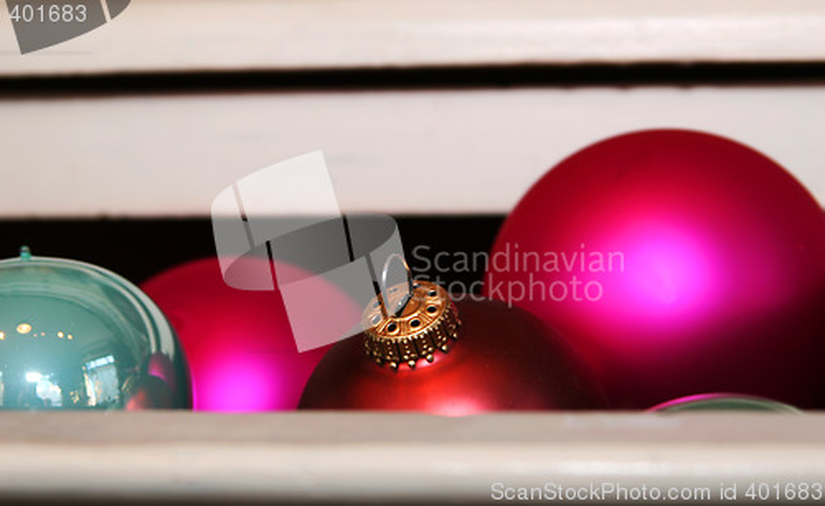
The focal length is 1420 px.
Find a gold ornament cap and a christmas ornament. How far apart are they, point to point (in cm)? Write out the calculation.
Gold ornament cap: at (410, 325), depth ≈ 28.7 cm
Christmas ornament: at (451, 361), depth ≈ 28.4 cm
Difference in the image plane ≈ 1.1 cm
Depth difference = 28.7 - 28.4 = 0.3 cm
Distance = √(difference in the image plane² + depth difference²) = √(1.1² + 0.3²) = 1.1 cm
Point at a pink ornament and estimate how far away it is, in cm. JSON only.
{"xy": [236, 337], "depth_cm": 35.0}
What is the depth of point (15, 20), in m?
0.458
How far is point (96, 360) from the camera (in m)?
0.281
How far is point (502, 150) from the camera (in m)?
0.456
